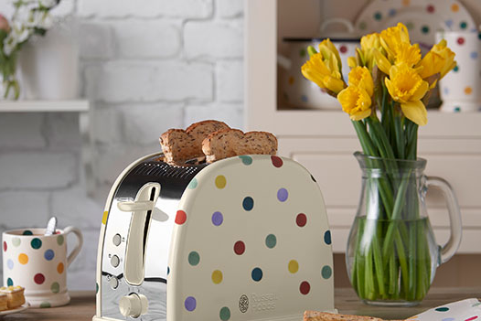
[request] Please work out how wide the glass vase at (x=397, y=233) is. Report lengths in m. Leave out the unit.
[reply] 0.14
